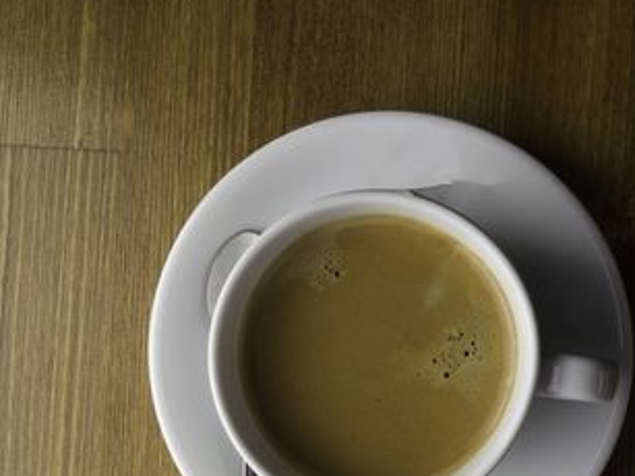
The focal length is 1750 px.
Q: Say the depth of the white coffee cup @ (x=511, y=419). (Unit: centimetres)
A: around 50.7 centimetres
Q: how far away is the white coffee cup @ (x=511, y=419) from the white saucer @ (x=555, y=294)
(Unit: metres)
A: around 0.057 metres
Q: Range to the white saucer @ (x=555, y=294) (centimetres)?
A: around 54.8 centimetres
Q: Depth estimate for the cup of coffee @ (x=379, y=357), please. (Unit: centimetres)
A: around 52.8 centimetres
